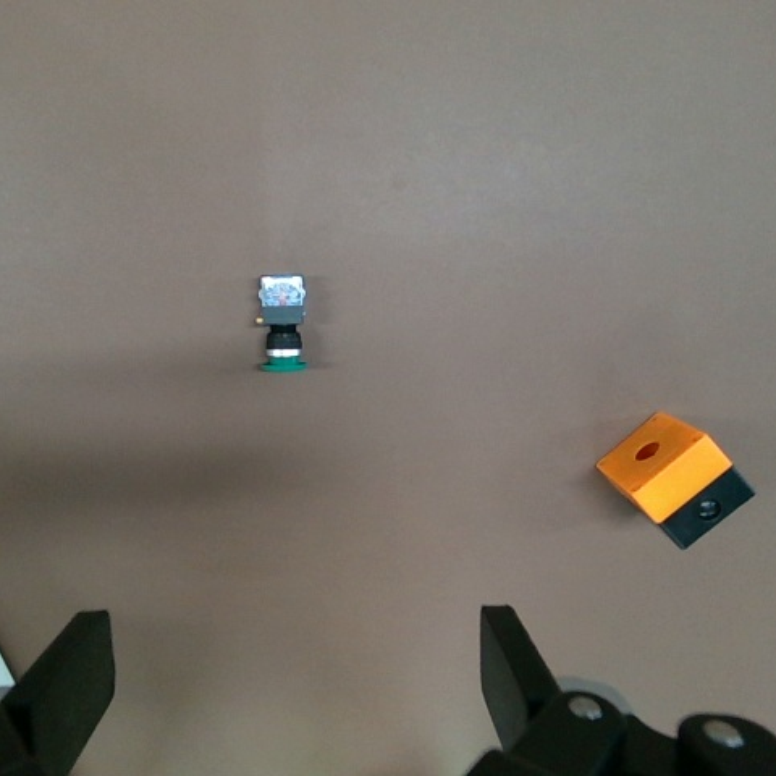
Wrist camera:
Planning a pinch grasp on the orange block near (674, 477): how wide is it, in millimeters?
~95 millimeters.
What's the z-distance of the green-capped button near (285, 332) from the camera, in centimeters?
~50.7 centimeters.
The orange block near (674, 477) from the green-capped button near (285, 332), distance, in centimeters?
~32.2 centimeters.
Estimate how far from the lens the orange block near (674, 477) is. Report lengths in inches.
~18.7 inches.
